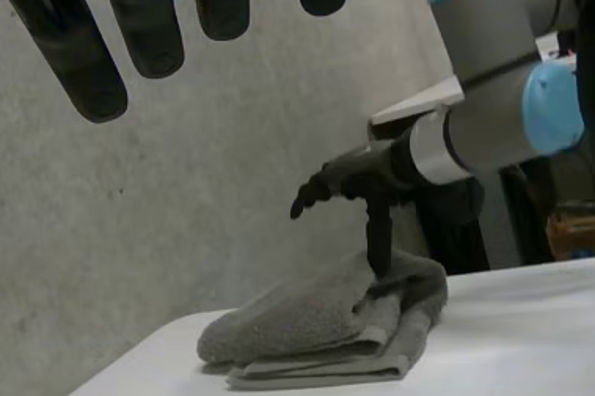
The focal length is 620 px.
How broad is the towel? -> 111 millimetres
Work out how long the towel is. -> 259 millimetres
